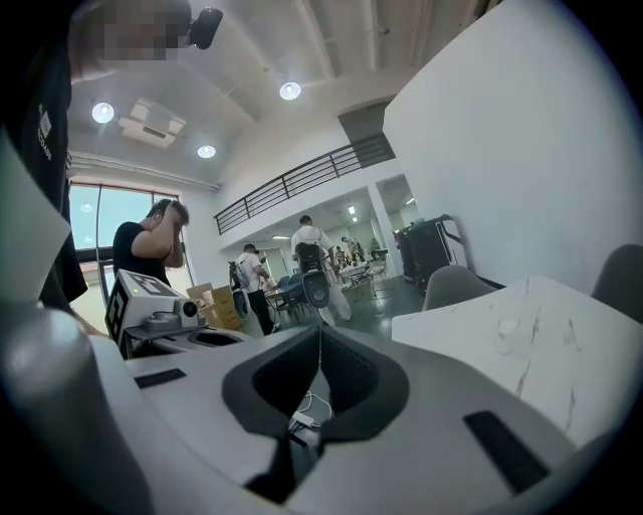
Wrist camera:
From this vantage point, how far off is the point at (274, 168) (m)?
4.124 m
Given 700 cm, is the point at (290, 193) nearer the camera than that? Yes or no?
yes
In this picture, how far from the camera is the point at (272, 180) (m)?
4.149 m
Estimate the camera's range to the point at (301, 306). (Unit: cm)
303.8 cm
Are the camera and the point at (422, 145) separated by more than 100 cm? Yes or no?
yes
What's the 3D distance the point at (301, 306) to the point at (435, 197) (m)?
3.282 m
